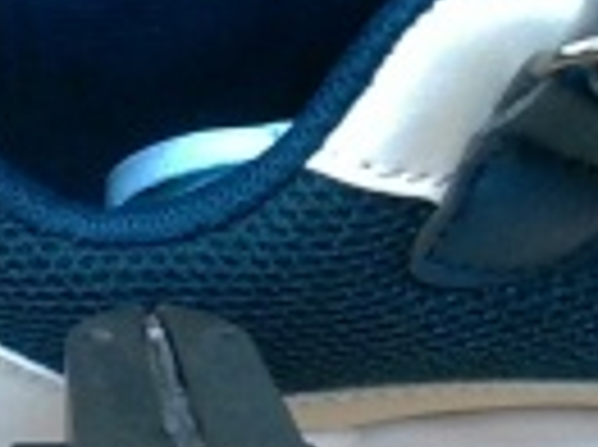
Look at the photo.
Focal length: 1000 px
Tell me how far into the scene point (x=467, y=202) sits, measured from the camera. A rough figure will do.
Roughly 106 millimetres.
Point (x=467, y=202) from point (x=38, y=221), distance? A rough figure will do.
approx 45 millimetres
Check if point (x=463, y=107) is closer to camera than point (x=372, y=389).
yes
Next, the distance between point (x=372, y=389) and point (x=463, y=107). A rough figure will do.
roughly 39 millimetres
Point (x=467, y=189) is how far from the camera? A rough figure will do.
About 105 millimetres from the camera.
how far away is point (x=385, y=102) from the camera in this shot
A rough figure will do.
Approximately 103 millimetres.
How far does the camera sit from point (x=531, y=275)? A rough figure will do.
The depth is 117 millimetres.
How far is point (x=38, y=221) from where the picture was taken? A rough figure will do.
Roughly 108 millimetres.
